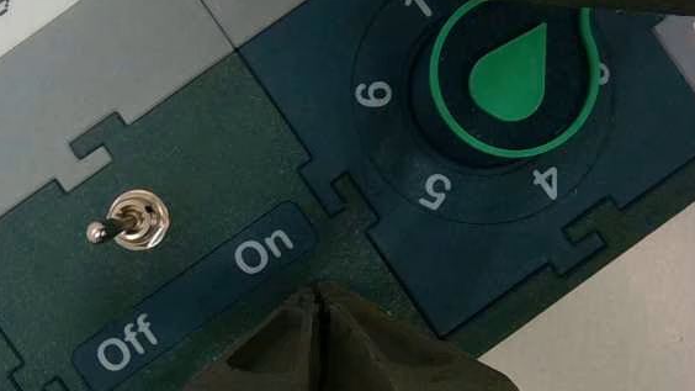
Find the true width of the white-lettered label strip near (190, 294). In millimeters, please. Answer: 15 millimeters.
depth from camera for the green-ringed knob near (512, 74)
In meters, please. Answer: 0.13 meters.
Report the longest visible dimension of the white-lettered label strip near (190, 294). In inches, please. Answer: 3 inches.
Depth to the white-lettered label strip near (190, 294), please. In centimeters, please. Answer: 15 centimeters.
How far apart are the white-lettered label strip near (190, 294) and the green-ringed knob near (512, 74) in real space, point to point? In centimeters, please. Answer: 10 centimeters.
